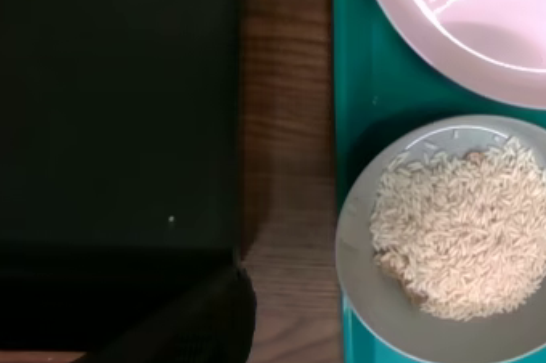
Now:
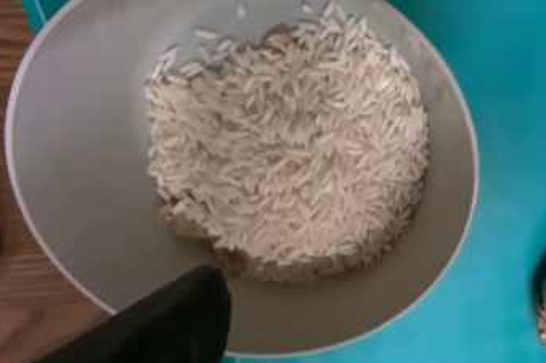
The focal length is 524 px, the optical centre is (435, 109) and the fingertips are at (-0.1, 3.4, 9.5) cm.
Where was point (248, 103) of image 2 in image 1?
[450, 194]
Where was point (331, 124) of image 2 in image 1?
[502, 215]
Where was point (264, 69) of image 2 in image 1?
[464, 174]
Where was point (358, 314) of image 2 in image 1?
[505, 345]
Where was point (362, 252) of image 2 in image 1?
[505, 304]
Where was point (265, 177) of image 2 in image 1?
[455, 244]
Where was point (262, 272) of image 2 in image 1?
[436, 309]
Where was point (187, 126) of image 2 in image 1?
[404, 202]
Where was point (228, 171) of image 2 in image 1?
[430, 236]
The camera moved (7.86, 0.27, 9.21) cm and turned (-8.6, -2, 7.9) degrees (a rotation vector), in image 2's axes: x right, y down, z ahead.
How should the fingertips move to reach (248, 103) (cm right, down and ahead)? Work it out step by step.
Match in image 1: (450, 194)
Lens distortion: small
Without the rotation = (450, 194) rotated by (8.6, 2, -7.9) degrees = (474, 111)
Parallax in x = 474 - 248 = 226 px
Pixels from centre = 474 - 435 = 39 px
Depth = (focal length * move right - pixels from centre * move ahead) / parallax = (524 * 7.86 - 39 * 9.21) / 226 = (4118.64 - 359.19) / 226 = 3759.45 / 226 = 16.6 cm
Right of the camera = (x - centre x) * depth / focal length = (248 - 435) * 16.6 / 524 = -5.9 cm
Down from the camera = (y - centre y) * depth / focal length = (103 - 109) * 16.6 / 524 = -0.2 cm
Offset = (right, down, depth) - fingertips = (-5.9, -0.2, 16.6) - (-0.1, 3.4, 9.5) = (-5.8, -3.6, 7.1) cm
Between the fingers? no
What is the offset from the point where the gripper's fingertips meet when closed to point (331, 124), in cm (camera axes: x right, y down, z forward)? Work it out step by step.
Match in image 1: (502, 215)
Lens distortion: small
Without the rotation = (502, 215) rotated by (8.6, 2, -7.9) degrees = (528, 124)
Parallax in x = 528 - 331 = 197 px
Pixels from centre = 528 - 435 = 93 px
Depth = (focal length * move right - pixels from centre * move ahead) / parallax = (524 * 7.86 - 93 * 9.21) / 197 = (4118.64 - 856.53) / 197 = 3262.11 / 197 = 16.6 cm
Right of the camera = (x - centre x) * depth / focal length = (331 - 435) * 16.6 / 524 = -3.3 cm
Down from the camera = (y - centre y) * depth / focal length = (124 - 109) * 16.6 / 524 = 0.5 cm
Offset = (right, down, depth) - fingertips = (-3.3, 0.5, 16.6) - (-0.1, 3.4, 9.5) = (-3.2, -2.9, 7.1) cm
Between the fingers? no
